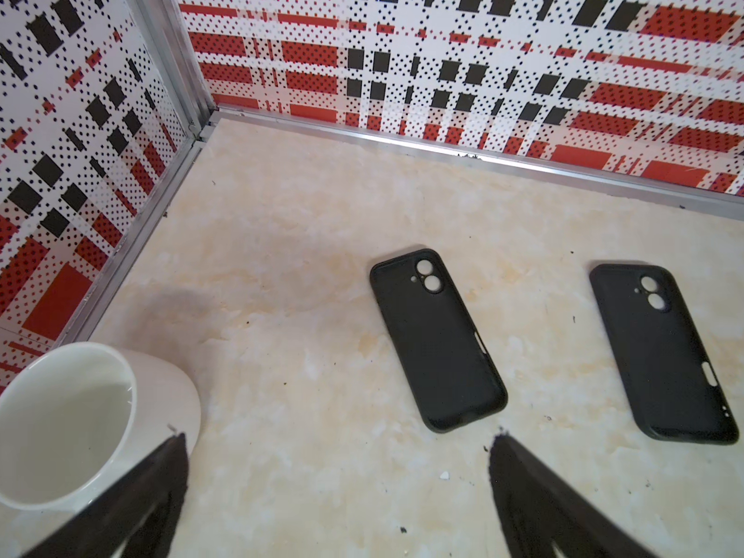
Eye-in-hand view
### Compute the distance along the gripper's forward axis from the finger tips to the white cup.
7.8 centimetres.

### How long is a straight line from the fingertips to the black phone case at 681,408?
33.8 centimetres.

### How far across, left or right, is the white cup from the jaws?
Left 18.2 centimetres.

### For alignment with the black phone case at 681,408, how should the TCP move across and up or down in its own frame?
Right 28.9 centimetres, down 12.3 centimetres.

